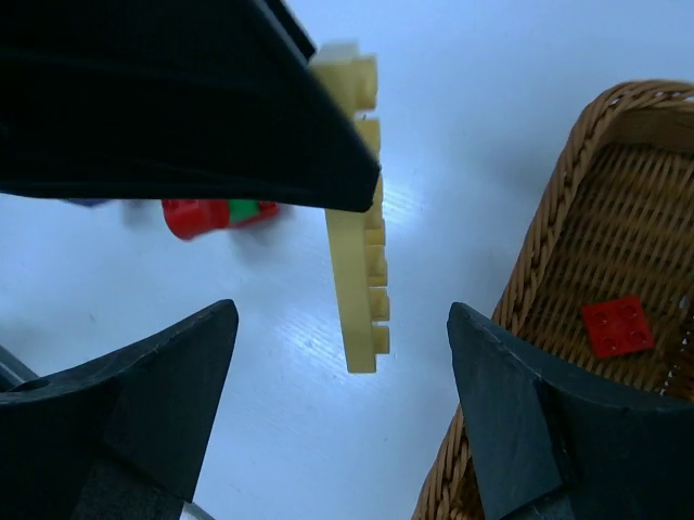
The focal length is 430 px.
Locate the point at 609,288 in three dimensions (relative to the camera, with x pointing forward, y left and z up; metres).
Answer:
(0.269, -0.162, -0.020)

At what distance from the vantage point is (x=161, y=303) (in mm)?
393

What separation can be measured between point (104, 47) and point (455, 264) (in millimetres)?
270

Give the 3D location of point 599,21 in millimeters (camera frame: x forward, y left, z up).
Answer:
(295, -171, 166)

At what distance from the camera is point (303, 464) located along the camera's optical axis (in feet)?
1.101

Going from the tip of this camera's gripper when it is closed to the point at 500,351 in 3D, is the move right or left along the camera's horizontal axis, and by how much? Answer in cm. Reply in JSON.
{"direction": "right", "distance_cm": 3.8}

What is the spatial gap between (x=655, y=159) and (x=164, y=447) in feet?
1.021

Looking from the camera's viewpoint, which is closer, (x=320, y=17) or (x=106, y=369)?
(x=106, y=369)

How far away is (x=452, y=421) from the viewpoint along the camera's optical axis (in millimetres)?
250

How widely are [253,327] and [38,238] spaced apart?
28.0 centimetres

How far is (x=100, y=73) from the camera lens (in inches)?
2.92

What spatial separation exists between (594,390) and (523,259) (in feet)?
0.591

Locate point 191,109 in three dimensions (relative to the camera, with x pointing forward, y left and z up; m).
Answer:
(0.080, 0.031, 0.028)

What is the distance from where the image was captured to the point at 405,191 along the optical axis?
329 mm

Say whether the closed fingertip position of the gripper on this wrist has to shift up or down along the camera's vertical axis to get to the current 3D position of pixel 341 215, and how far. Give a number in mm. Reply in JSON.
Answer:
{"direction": "up", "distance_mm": 29}

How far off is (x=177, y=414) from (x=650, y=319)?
0.908ft

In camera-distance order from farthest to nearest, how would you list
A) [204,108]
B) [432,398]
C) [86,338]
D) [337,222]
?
[86,338] > [432,398] > [337,222] > [204,108]

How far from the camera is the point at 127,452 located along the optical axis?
3.14 inches

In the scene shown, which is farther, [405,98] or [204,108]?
[405,98]

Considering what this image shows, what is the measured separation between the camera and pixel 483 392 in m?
0.105

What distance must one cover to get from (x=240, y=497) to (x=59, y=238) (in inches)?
12.61

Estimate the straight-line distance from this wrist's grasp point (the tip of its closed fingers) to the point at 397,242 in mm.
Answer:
185

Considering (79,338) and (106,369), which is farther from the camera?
(79,338)

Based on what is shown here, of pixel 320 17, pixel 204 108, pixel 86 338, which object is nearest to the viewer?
pixel 204 108

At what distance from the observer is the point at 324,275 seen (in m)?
0.344

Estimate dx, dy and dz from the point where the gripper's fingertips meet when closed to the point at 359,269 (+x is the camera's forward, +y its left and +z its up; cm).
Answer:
(-3.1, -0.6, 1.5)

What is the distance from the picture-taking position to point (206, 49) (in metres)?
0.075
